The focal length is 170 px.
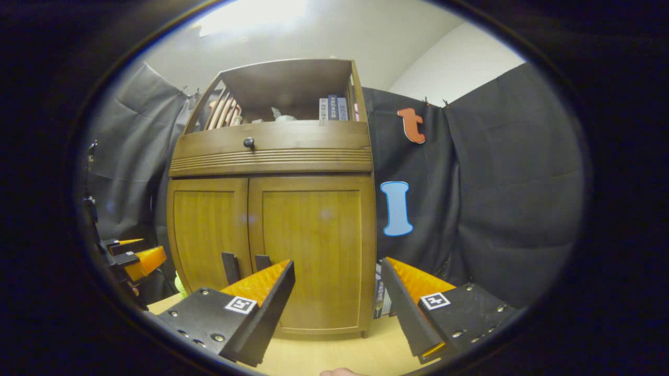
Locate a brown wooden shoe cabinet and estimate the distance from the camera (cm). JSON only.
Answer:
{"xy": [272, 156], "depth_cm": 39.5}

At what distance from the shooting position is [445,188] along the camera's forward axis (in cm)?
82.2

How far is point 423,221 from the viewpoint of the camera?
2.633 ft

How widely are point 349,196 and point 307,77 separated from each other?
68.0cm

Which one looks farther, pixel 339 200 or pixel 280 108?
pixel 280 108

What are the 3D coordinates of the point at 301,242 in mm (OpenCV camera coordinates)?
(-78, 133, 366)

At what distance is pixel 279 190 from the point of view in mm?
383

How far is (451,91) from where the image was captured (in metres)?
0.885

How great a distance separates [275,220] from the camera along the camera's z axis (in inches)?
14.70

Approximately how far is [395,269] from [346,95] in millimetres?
817

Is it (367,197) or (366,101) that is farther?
(366,101)

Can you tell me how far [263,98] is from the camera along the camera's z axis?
0.707 metres

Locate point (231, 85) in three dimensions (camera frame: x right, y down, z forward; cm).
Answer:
(-52.1, -60.7, 54.6)

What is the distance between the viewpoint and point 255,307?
0.063m

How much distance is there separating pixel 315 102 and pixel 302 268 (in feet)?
2.905

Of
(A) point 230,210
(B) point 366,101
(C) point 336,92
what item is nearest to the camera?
(A) point 230,210

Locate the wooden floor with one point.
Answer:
[334,355]

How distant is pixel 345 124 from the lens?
0.436 metres

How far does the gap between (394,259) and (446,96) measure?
1.485 metres
